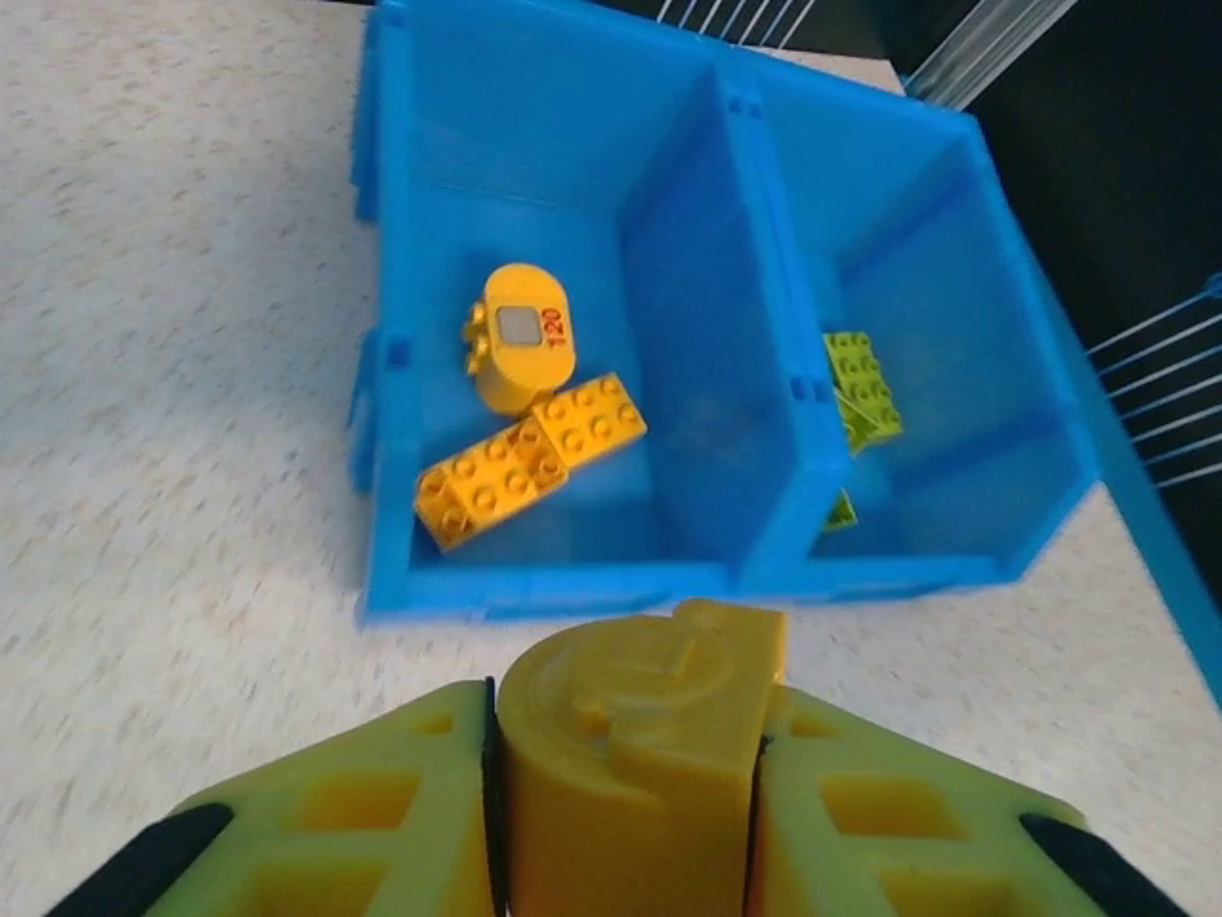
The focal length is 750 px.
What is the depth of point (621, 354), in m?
0.38
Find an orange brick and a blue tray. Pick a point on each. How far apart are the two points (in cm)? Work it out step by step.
Orange brick: at (640, 765), depth ~ 7.0 cm
Blue tray: at (382, 574), depth ~ 23.2 cm
Gap across the image ~ 7.4 cm
Depth gap = 23.2 - 7.0 = 16.2 cm
Total distance = sqrt(gap across the image**2 + depth gap**2) = sqrt(7.4**2 + 16.2**2) = 17.8 cm
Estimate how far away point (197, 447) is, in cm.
29.0
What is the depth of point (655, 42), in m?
0.31
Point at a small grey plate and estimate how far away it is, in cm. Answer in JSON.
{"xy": [518, 329], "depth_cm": 32.5}
